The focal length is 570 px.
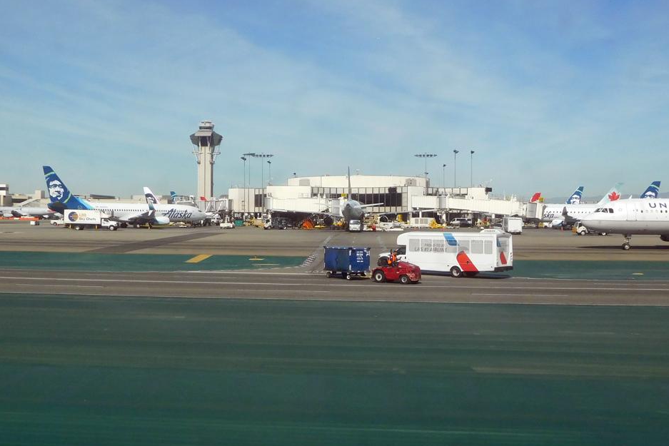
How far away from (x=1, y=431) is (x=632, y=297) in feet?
85.7

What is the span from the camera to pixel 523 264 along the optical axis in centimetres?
4402

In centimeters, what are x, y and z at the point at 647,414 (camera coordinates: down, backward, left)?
(371, -1108, -603)

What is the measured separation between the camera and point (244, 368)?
1376cm

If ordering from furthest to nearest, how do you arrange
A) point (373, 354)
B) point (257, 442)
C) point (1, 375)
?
1. point (373, 354)
2. point (1, 375)
3. point (257, 442)

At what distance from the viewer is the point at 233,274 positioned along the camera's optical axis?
34.8m

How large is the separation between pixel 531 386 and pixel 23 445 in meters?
10.1

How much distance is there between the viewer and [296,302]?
77.9 feet

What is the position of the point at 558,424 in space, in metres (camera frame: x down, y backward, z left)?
(3.72, -10.56, -4.13)

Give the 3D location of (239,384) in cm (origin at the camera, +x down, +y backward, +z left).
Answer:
(359, -1253, 210)

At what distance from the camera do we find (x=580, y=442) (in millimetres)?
9742

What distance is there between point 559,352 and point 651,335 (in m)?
4.52

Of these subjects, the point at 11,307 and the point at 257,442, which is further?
the point at 11,307

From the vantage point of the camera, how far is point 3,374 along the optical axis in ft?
42.5

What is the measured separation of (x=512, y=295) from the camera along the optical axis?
27.3 metres

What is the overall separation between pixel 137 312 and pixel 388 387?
12234mm

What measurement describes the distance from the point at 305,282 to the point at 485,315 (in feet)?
39.3

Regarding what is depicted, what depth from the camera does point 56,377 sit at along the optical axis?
42.0 feet

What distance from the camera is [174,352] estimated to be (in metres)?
15.3

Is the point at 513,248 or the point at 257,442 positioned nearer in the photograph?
the point at 257,442

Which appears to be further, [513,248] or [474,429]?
[513,248]

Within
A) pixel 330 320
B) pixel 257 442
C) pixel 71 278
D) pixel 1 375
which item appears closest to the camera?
pixel 257 442

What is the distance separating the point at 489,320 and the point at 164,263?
27513 mm
